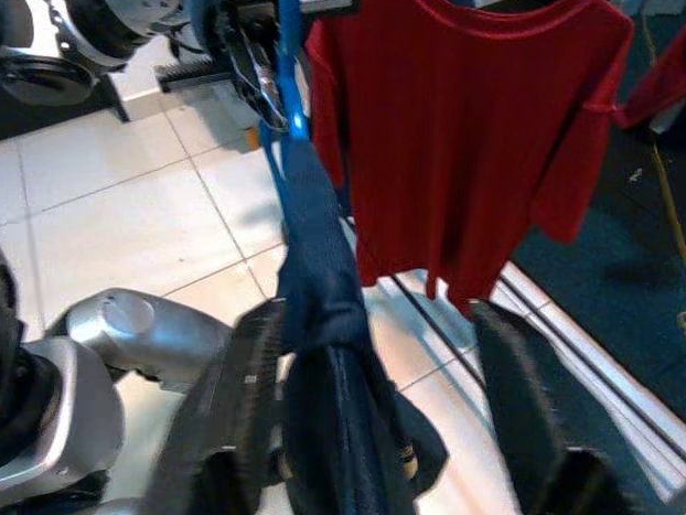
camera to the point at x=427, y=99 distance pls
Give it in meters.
Around 0.572 meters.

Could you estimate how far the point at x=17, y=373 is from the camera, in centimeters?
Around 30.2 centimeters.

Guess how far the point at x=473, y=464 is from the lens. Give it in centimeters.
Around 80.8 centimeters.

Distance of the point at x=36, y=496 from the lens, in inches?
Around 13.2 inches.

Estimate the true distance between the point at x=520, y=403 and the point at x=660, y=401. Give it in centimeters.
Around 102.4 centimeters.

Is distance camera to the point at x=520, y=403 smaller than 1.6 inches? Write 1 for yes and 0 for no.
0

